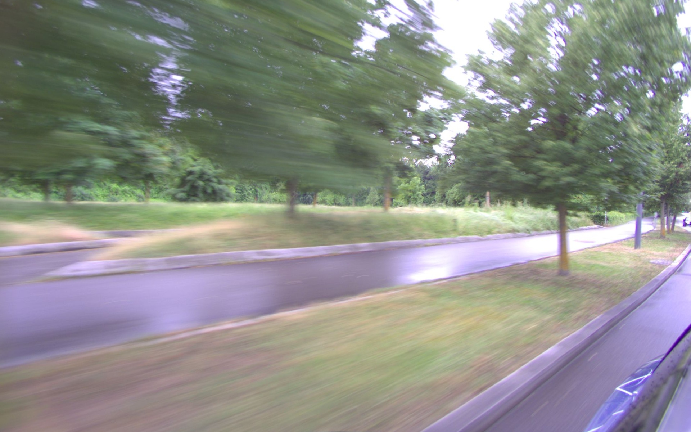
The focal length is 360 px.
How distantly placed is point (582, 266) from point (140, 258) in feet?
33.7

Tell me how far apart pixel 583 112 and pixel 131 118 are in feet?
24.3

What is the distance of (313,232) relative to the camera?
34.2ft

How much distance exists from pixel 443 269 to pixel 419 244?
169 inches

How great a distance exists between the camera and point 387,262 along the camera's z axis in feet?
28.3

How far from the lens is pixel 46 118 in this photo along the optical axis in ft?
10.1

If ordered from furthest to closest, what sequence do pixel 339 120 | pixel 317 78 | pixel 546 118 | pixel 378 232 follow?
pixel 378 232
pixel 546 118
pixel 339 120
pixel 317 78

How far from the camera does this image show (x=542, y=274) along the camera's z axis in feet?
25.3

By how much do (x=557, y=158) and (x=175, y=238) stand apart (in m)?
7.87

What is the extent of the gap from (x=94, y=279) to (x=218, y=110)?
5581 millimetres

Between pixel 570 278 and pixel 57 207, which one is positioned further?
pixel 57 207

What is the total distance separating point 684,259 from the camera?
11.4 metres

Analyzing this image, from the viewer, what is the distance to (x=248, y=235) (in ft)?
29.9

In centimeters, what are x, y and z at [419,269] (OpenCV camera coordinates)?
(173, 121, 787)

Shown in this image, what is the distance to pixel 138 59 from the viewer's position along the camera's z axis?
1.34 m

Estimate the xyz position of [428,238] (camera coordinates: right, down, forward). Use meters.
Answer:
(3.20, 0.93, 13.07)

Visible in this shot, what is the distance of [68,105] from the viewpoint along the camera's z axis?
319cm

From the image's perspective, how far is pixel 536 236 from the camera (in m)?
18.1

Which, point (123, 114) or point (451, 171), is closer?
point (123, 114)

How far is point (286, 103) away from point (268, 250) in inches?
279

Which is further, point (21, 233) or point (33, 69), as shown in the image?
point (21, 233)

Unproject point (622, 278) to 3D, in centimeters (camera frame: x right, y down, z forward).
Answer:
(606, 137, 770)

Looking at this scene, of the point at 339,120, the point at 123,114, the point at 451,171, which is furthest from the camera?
the point at 451,171
